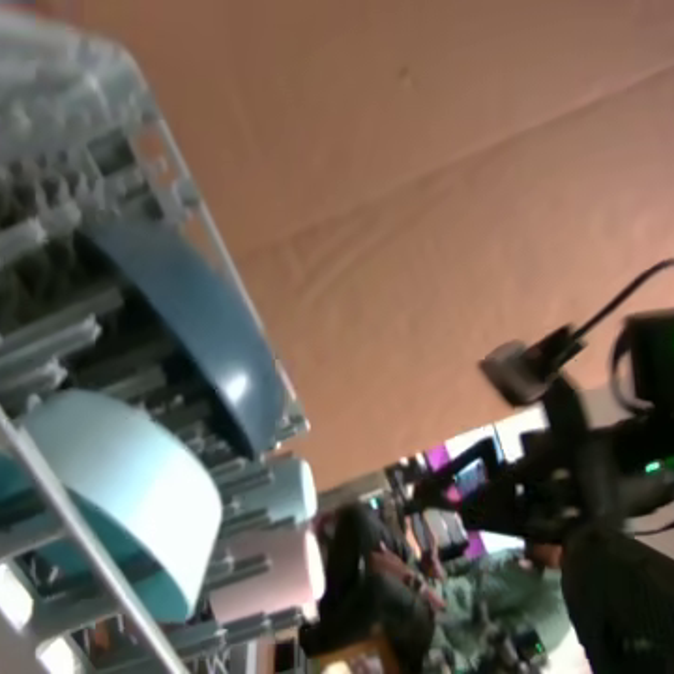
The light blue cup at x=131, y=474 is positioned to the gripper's left.
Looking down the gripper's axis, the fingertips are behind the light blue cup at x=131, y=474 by 0.11 meters.
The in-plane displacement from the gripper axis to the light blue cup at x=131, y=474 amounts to 0.06 meters to the left and 0.08 meters down.
